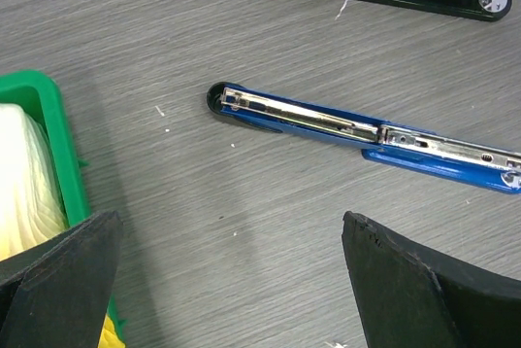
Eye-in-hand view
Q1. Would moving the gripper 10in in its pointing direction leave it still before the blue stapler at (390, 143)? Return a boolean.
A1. False

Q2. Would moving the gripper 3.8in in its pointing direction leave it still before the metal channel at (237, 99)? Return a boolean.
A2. True

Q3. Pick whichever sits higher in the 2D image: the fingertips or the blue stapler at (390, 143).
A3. The blue stapler at (390, 143)

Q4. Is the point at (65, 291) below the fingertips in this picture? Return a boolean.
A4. True

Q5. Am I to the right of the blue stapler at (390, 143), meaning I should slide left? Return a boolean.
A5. False

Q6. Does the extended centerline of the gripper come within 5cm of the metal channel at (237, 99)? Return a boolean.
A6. False

